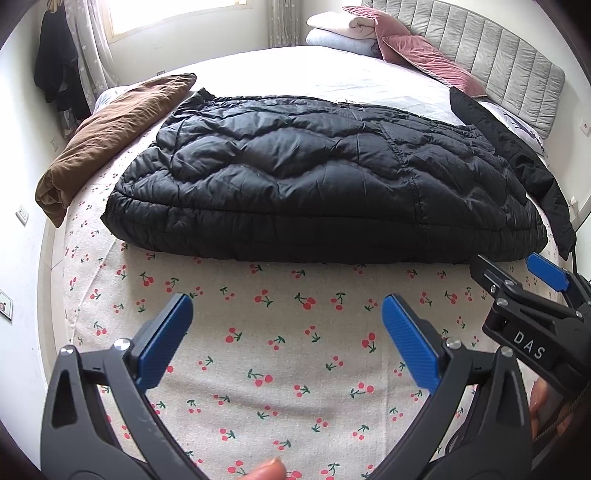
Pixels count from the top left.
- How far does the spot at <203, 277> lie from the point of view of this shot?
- Estimated at 0.183 metres.
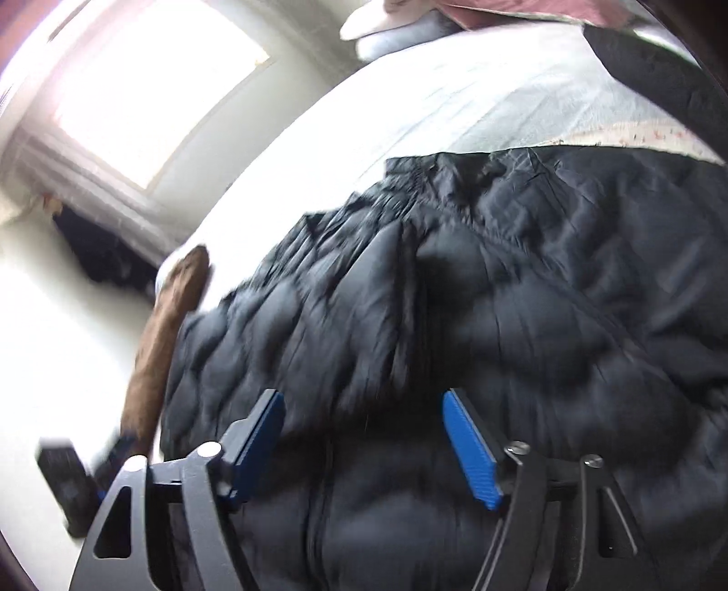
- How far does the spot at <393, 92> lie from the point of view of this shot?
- Estimated at 0.509 metres.
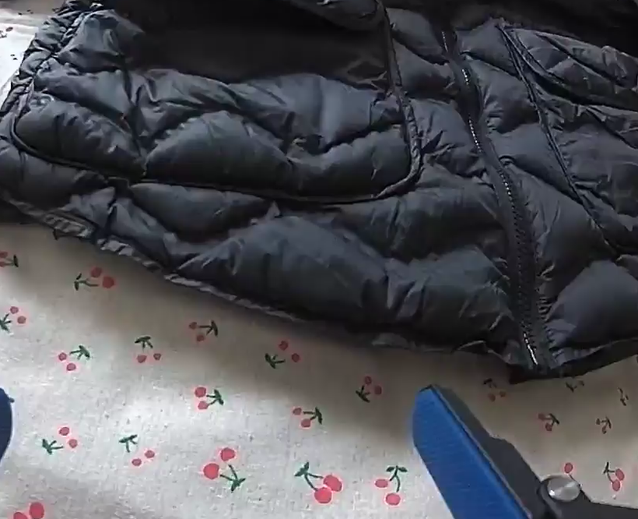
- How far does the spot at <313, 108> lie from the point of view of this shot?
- Estimated at 0.220 metres.
